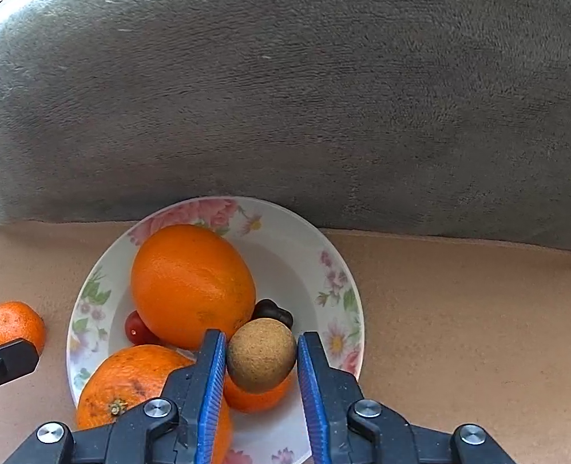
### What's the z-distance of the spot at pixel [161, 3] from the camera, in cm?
10 centimetres

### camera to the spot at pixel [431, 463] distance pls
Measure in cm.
6 centimetres

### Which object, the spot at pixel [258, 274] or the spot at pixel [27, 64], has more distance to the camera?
the spot at pixel [258, 274]

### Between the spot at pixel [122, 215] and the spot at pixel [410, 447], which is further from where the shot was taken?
the spot at pixel [122, 215]

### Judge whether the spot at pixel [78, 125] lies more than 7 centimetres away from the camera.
yep

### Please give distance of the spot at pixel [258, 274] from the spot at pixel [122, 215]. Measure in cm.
11 centimetres

